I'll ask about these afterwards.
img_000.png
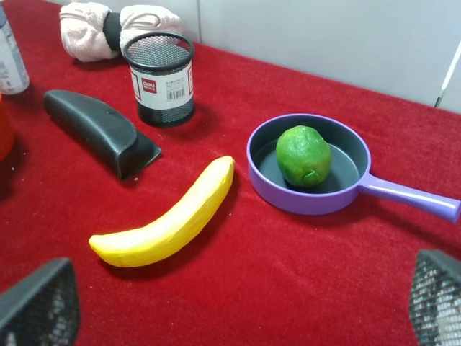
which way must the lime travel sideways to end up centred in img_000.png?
left
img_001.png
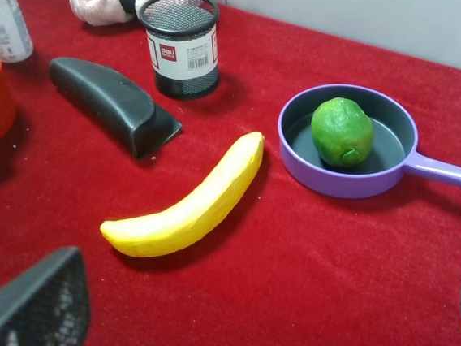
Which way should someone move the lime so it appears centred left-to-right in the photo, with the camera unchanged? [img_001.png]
left
